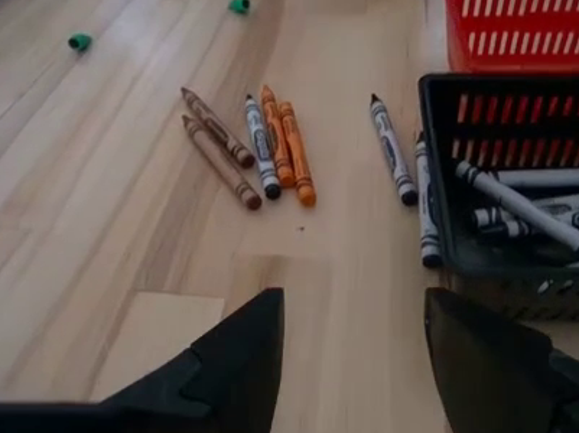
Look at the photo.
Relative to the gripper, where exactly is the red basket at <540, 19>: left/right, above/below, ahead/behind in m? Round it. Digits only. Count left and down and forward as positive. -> (-0.13, -0.08, 0.23)
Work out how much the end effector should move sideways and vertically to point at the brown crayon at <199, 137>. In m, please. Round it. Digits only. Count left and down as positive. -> (0.08, -0.01)
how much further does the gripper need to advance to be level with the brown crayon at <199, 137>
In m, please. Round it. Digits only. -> 0.18
